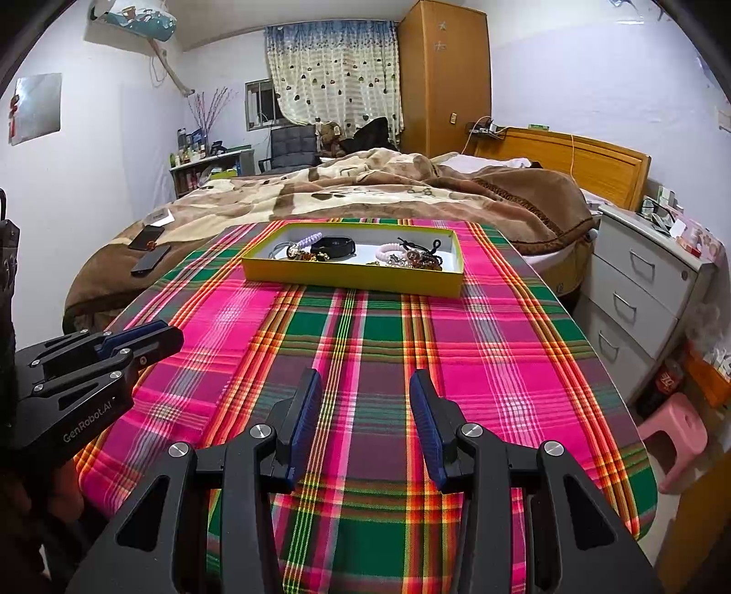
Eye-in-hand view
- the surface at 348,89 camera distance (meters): 2.127
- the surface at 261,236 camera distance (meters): 0.510
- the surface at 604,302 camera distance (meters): 0.645
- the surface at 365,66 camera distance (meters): 1.988
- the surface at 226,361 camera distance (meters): 0.234
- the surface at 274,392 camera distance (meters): 0.206
